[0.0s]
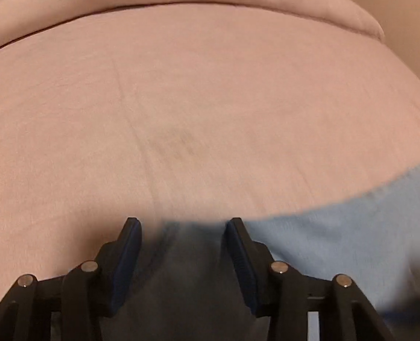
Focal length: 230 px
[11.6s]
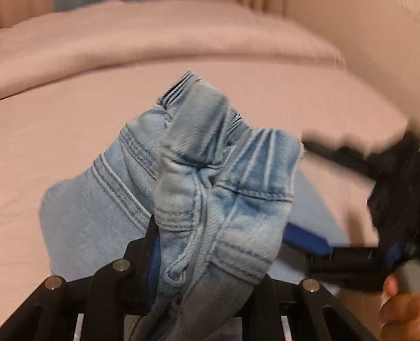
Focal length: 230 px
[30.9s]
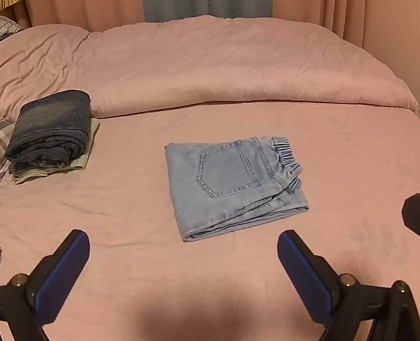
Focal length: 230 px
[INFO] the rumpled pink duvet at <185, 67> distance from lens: 0.60 m
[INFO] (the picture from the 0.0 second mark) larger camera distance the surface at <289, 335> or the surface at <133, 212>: the surface at <133, 212>
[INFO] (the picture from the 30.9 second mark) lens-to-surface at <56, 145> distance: 0.39 m
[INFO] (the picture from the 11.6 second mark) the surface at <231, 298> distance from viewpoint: 0.07 m
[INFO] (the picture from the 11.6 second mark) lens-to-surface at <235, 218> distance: 0.08 m
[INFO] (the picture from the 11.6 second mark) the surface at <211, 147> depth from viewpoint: 0.10 m
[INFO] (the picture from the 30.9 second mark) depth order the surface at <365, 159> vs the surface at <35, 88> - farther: the surface at <35, 88>
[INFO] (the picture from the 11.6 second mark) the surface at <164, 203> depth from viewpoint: 0.09 m
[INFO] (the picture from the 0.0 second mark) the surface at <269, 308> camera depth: 0.07 m
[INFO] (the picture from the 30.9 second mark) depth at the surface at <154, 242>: 0.33 m
